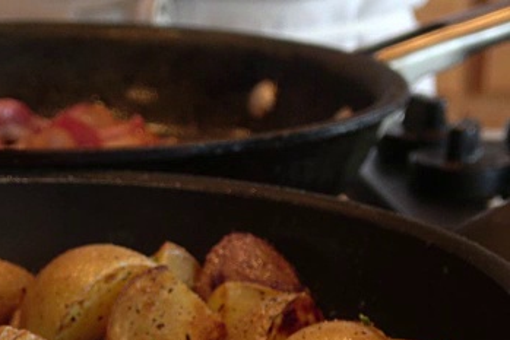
What's the distance from my viewpoint to the stove burner knob at (415, 130)? (Unit: centimetres)
around 89.6 centimetres
